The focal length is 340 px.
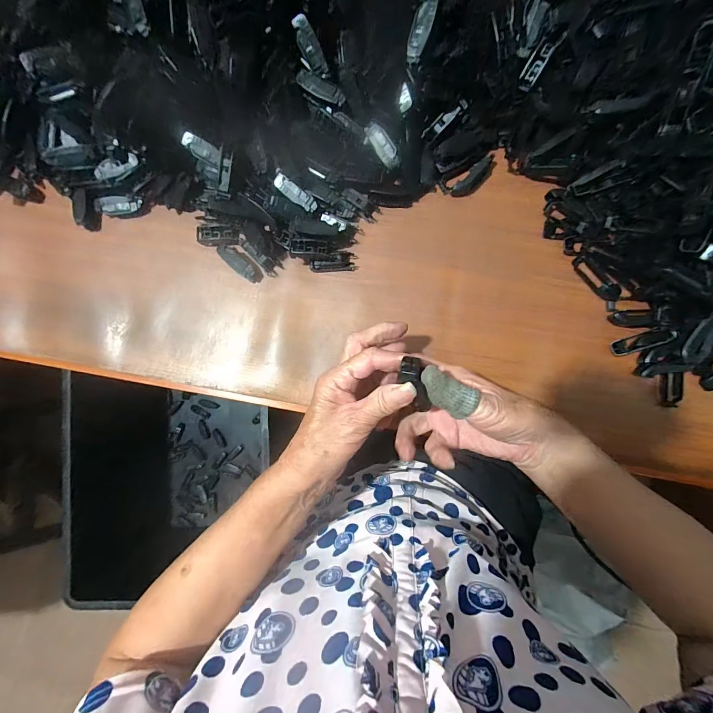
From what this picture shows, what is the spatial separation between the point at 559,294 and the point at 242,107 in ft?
1.211

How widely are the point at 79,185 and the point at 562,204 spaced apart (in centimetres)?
52.6

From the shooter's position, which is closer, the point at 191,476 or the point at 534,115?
the point at 534,115

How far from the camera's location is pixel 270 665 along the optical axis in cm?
21.8

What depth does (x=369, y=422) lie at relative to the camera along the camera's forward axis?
9.84 inches

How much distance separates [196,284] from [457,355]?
0.993ft

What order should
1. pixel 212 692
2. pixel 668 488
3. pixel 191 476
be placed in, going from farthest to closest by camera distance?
pixel 191 476 → pixel 668 488 → pixel 212 692

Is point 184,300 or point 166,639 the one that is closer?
point 166,639

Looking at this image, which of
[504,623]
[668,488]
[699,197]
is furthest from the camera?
[668,488]

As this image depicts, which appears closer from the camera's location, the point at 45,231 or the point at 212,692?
the point at 212,692

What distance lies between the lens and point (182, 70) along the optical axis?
0.300 meters

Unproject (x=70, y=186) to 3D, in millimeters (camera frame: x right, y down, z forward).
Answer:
(-319, -190, 375)

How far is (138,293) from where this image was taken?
38.6cm

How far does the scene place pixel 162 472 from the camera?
1005 millimetres

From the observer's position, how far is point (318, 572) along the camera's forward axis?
0.290 metres

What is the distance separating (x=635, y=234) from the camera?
335 millimetres

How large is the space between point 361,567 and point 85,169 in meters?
0.488

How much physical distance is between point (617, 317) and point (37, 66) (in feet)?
2.019

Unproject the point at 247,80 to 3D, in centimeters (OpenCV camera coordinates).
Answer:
(-10.0, -25.5, 31.0)

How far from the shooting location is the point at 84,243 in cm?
38.7

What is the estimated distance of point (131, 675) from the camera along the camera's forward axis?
0.760 ft

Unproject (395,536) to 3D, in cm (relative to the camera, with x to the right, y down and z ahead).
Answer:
(3.7, 17.0, 31.8)

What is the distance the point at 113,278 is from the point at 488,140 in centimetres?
44.5
